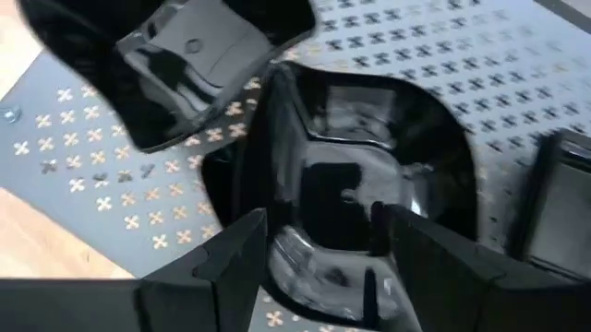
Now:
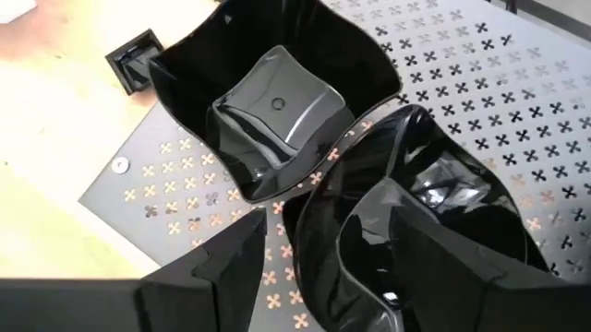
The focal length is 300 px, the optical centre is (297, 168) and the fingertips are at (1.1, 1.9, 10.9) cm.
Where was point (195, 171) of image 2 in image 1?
[101, 122]
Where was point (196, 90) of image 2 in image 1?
[95, 28]
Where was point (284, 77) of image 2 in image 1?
[203, 15]
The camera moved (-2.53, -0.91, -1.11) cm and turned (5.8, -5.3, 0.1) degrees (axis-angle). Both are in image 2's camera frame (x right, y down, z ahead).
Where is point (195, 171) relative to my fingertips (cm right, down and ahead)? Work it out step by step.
In image 1: (101, 122)
Lens distortion: small
Without the rotation = (101, 122) rotated by (-5.8, 5.3, -0.1) degrees = (140, 155)
Shift in x = 140 - 195 = -55 px
Pixels from centre = 140 - 297 = -157 px
Depth = (focal length * move right - pixels from centre * move ahead) / shift = (300 * (-2.53) - (-157) * (-1.11)) / (-55) = (-759 - 174.27) / (-55) = -933.27 / (-55) = 17.0 cm
Right of the camera = (x - centre x) * depth / focal length = (195 - 297) * 17.0 / 300 = -5.8 cm
Down from the camera = (y - centre y) * depth / focal length = (171 - 168) * 17.0 / 300 = 0.2 cm
Offset = (right, down, depth) - fingertips = (-5.8, 0.2, 17.0) - (1.1, 1.9, 10.9) = (-6.9, -1.7, 6.1) cm
Is that point where the fingertips would close? no
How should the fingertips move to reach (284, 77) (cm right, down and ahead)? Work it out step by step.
In image 1: (203, 15)
Lens distortion: small
Without the rotation = (203, 15) rotated by (-5.8, 5.3, -0.1) degrees = (236, 55)
Shift in x = 236 - 284 = -48 px
Pixels from centre = 236 - 297 = -61 px
Depth = (focal length * move right - pixels from centre * move ahead) / shift = (300 * (-2.53) - (-61) * (-1.11)) / (-48) = (-759 - 67.71) / (-48) = -826.71 / (-48) = 17.2 cm
Right of the camera = (x - centre x) * depth / focal length = (284 - 297) * 17.2 / 300 = -0.7 cm
Down from the camera = (y - centre y) * depth / focal length = (77 - 168) * 17.2 / 300 = -5.2 cm
Offset = (right, down, depth) - fingertips = (-0.7, -5.2, 17.2) - (1.1, 1.9, 10.9) = (-1.8, -7.1, 6.3) cm
Is that point where the fingertips would close? no
